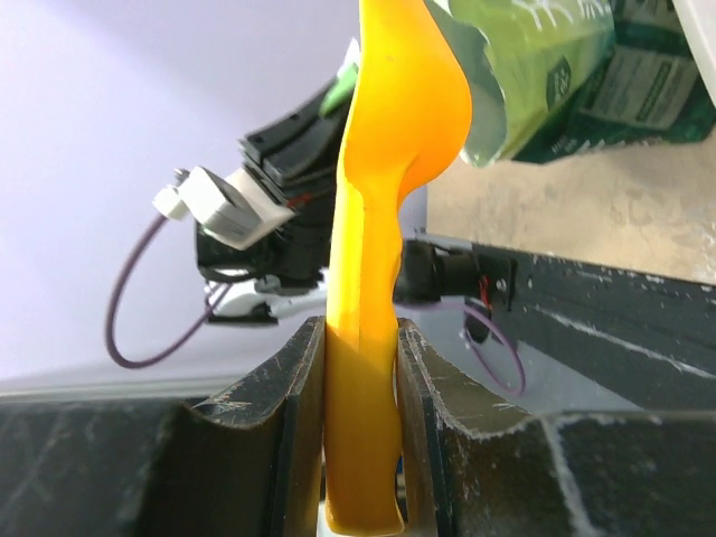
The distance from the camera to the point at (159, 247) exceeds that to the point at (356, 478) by 26.9 inches.
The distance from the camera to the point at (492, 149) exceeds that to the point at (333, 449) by 5.7 inches.
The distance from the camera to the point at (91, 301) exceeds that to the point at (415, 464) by 27.9 inches.
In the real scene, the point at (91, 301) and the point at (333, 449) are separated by 33.0 inches, point to point.
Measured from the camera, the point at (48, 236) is 30.2 inches away.
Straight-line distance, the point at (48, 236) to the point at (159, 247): 7.3 inches.
